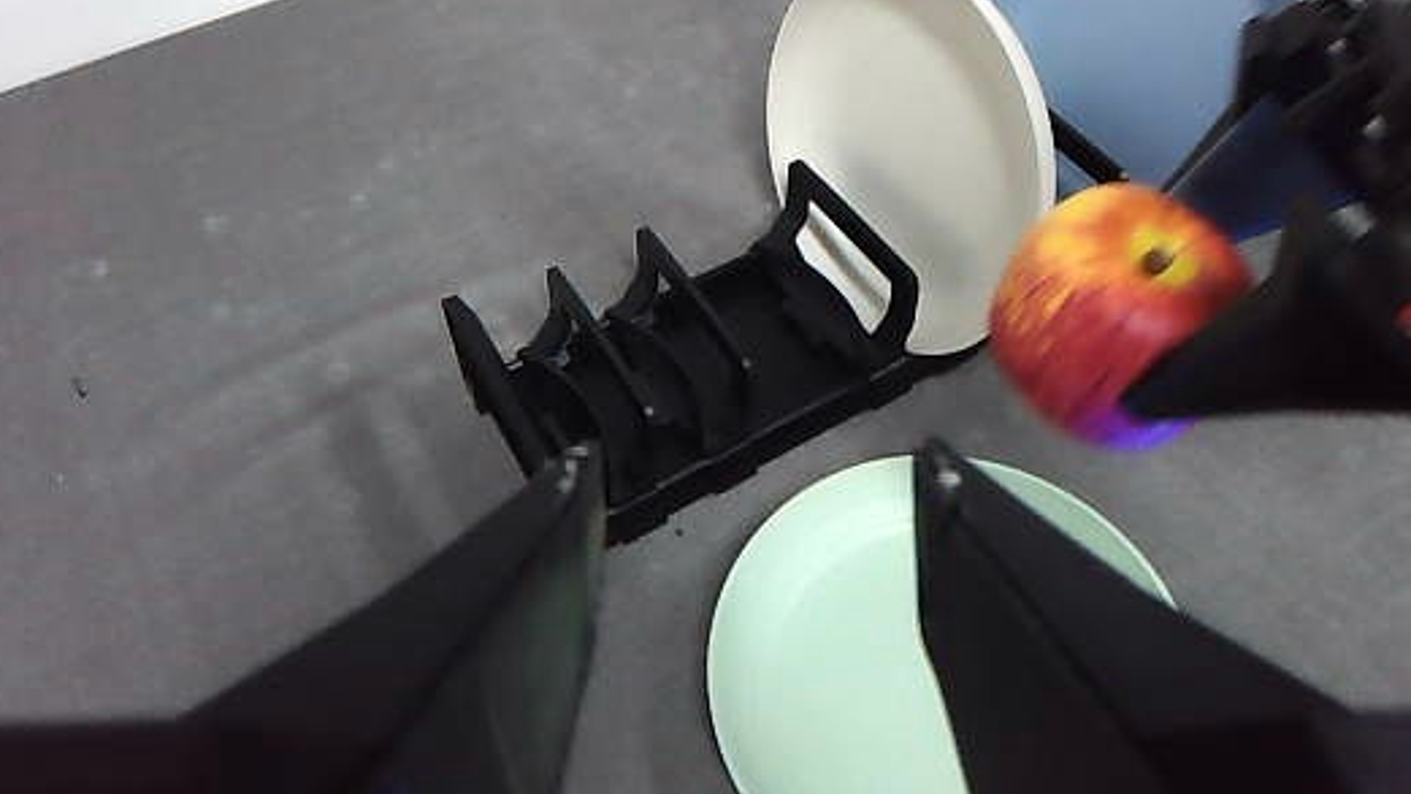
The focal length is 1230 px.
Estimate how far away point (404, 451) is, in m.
0.611
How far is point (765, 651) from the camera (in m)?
0.529
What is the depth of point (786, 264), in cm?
66.0
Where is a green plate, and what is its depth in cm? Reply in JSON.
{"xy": [827, 708], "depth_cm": 51.7}
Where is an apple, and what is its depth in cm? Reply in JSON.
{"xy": [1122, 272], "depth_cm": 33.2}
